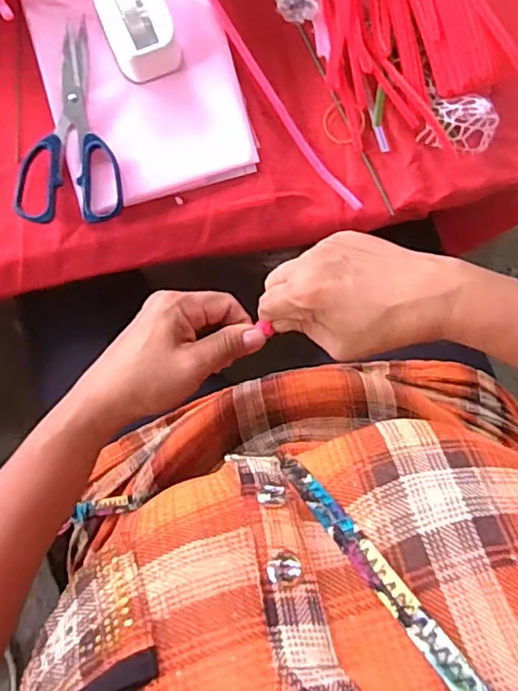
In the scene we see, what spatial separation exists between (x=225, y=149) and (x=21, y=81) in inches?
7.25

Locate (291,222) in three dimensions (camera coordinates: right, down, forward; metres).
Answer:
(0.029, -0.109, 0.493)

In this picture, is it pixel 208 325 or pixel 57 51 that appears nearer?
pixel 208 325

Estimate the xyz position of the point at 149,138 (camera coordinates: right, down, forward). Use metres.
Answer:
(-0.093, -0.178, 0.475)

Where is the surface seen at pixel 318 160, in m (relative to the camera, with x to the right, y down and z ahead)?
(0.053, -0.165, 0.491)

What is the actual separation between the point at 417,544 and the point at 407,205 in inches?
13.11

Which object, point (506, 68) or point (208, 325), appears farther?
point (506, 68)

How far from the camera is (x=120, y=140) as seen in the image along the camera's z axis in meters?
0.47

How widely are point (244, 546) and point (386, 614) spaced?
61 mm

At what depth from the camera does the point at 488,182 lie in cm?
50.3

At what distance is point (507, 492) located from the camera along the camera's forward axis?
0.844 ft

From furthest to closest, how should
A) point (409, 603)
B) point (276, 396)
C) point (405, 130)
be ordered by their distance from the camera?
point (405, 130), point (276, 396), point (409, 603)

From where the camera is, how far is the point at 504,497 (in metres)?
0.26

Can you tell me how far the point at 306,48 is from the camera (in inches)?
19.34

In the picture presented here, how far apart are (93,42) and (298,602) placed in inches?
18.10

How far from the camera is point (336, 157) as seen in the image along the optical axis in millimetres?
498

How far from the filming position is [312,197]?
490 millimetres

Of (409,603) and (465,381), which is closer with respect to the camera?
(409,603)

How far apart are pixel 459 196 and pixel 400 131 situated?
0.258 ft

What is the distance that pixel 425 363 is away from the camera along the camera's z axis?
0.49 meters

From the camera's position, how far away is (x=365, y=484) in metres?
0.27

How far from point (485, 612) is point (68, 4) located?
0.52 meters

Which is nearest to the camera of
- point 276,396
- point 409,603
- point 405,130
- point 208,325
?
point 409,603
